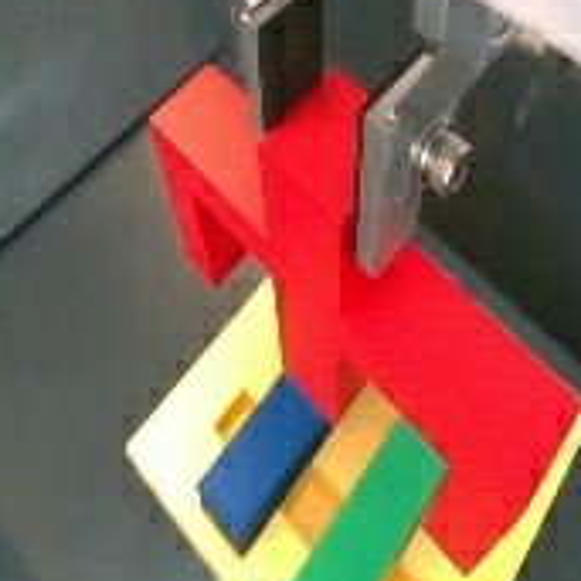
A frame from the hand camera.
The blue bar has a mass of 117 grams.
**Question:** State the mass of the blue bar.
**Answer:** The blue bar has a mass of 117 grams.

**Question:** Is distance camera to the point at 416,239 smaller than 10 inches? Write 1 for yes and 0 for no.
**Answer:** 0

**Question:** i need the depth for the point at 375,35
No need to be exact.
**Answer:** 17 inches

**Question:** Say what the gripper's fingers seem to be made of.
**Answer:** Metal

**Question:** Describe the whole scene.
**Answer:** A metal gripper holds a red, blocky piece above a pale yellow base. Blue and green bars sit in or on the base, which has cut-out slots. The surface around it is dark grey.

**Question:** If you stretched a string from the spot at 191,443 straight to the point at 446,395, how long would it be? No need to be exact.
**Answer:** 10 inches

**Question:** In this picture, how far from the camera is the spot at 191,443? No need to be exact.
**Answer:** 14 inches

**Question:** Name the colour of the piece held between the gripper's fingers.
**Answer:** Red

